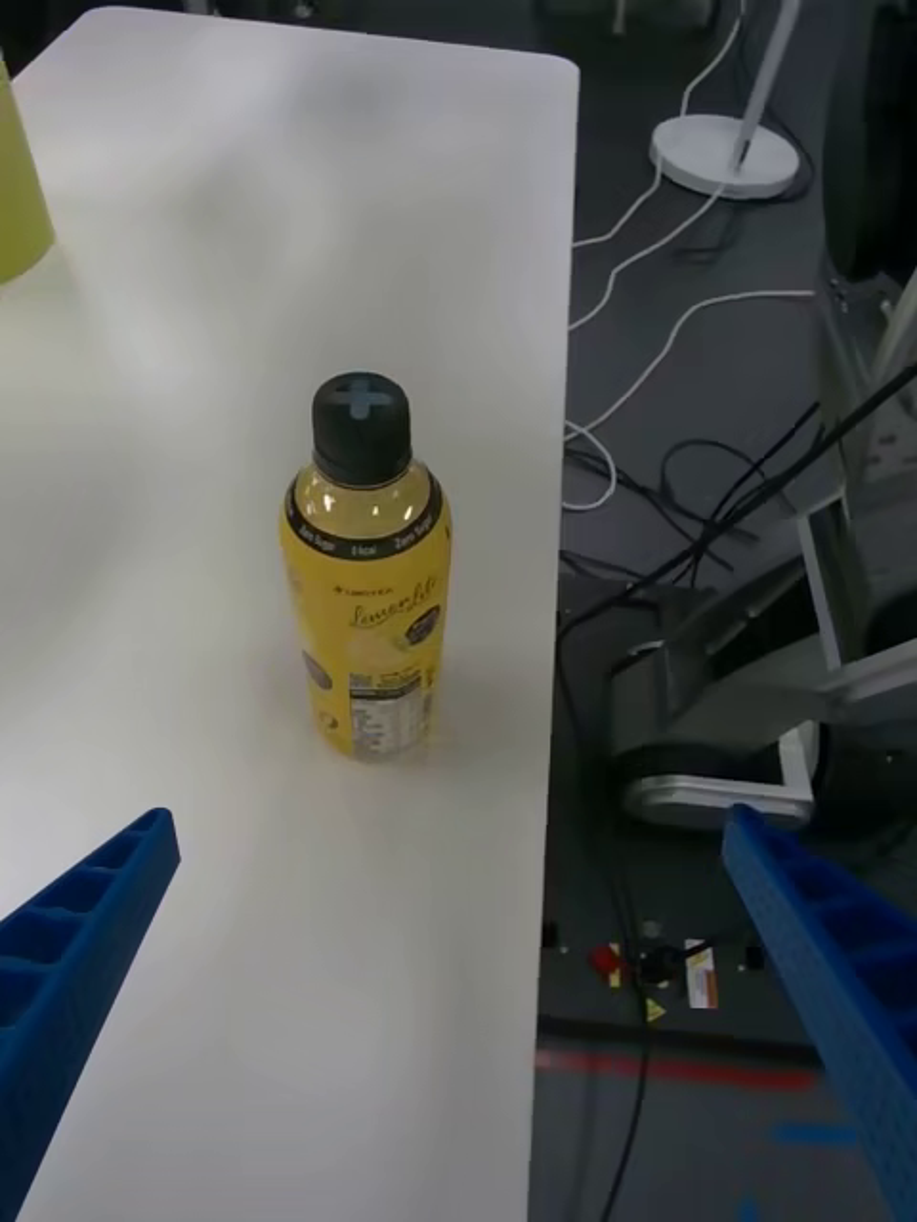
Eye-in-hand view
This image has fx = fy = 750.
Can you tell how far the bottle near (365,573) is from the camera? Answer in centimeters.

25.1 centimeters

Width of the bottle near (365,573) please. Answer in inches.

2.3 inches

